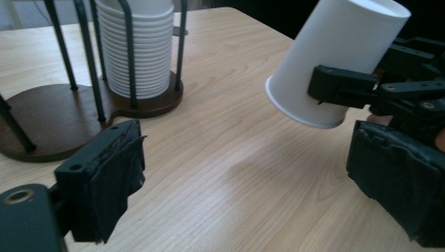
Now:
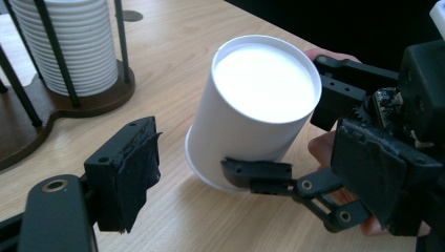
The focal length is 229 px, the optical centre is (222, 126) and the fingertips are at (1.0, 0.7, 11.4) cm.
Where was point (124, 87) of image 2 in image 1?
[174, 94]
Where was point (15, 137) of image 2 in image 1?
[83, 130]
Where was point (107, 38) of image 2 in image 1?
[169, 49]
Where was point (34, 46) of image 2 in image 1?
[108, 52]
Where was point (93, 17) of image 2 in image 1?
[163, 30]
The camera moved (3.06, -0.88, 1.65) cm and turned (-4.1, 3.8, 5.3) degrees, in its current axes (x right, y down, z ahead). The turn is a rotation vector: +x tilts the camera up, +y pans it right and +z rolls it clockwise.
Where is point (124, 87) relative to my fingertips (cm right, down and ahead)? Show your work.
Match in image 1: (174, 94)
Lens distortion: small
With the camera's turn undone = (174, 94) rotated by (4.1, -3.8, -5.3) degrees = (154, 82)
Parallax in x = 154 - 124 = 30 px
Pixels from centre = 154 - 222 = -68 px
Depth = (focal length * move right - pixels from centre * move ahead) / parallax = (229 * 3.06 - (-68) * 1.65) / 30 = (700.74 - (-112.2)) / 30 = 812.94 / 30 = 27.1 cm
Right of the camera = (x - centre x) * depth / focal length = (124 - 222) * 27.1 / 229 = -11.6 cm
Down from the camera = (y - centre y) * depth / focal length = (87 - 126) * 27.1 / 229 = -4.6 cm
From the fingertips = (right, down, depth) - fingertips = (-11.6, -4.6, 27.1) - (1.0, 0.7, 11.4) = (-12.6, -5.3, 15.7) cm
Is that point where the fingertips would close? no
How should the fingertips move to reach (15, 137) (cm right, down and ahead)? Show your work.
Match in image 1: (83, 130)
Lens distortion: small
With the camera's turn undone = (83, 130) rotated by (4.1, -3.8, -5.3) degrees = (62, 128)
Parallax in x = 62 - 15 = 47 px
Pixels from centre = 62 - 222 = -160 px
Depth = (focal length * move right - pixels from centre * move ahead) / parallax = (229 * 3.06 - (-160) * 1.65) / 47 = (700.74 - (-264)) / 47 = 964.74 / 47 = 20.5 cm
Right of the camera ≈ -18.8 cm
Down from the camera ≈ 1.0 cm
From the fingertips = (right, down, depth) - fingertips = (-18.8, 1.0, 20.5) - (1.0, 0.7, 11.4) = (-19.8, 0.3, 9.1) cm
Is that point where the fingertips would close? no
